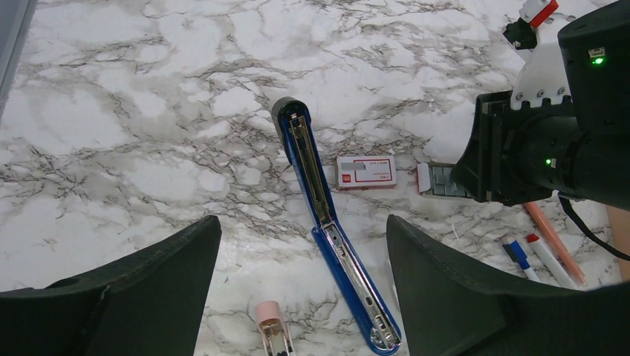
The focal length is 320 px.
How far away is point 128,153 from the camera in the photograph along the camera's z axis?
36.9 cm

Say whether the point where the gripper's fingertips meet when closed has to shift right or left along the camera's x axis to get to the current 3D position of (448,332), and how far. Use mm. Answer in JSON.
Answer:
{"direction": "right", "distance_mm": 40}

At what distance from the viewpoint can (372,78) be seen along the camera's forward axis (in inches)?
16.61

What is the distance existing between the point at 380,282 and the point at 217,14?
401 mm

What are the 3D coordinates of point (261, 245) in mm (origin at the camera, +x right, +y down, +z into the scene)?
(-62, 70, 354)

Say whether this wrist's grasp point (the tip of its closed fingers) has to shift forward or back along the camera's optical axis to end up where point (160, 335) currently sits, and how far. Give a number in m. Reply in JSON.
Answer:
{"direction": "back", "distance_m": 0.058}

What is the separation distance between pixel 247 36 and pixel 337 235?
0.941ft

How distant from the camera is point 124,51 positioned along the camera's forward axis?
0.40 meters

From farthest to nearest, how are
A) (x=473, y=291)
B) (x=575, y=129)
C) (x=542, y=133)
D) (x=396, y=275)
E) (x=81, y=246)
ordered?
(x=81, y=246), (x=542, y=133), (x=575, y=129), (x=396, y=275), (x=473, y=291)

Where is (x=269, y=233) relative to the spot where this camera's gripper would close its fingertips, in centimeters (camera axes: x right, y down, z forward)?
(-4.7, 3.9, 20.8)

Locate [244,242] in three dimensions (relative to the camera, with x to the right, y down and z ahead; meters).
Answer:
(-0.080, 0.067, 0.353)

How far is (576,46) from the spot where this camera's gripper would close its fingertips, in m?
0.17

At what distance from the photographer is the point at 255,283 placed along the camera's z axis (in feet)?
1.12

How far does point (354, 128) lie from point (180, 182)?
0.21m

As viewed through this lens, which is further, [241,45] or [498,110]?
[241,45]

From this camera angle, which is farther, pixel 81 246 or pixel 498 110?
pixel 81 246

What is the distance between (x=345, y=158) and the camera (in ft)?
1.22

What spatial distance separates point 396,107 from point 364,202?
0.438ft

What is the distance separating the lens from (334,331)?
336mm

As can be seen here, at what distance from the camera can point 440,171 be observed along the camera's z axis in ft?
1.27

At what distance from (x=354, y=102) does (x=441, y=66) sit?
13.8 cm

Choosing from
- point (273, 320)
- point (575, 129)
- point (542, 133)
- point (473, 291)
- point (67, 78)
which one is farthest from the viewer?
point (67, 78)

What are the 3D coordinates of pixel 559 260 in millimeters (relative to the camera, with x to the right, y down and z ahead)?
(284, 93, 375)

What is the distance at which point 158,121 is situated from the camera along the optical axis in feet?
1.25

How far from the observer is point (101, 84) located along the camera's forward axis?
1.276ft

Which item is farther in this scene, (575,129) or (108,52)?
(108,52)

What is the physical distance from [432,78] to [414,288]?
1.261 feet
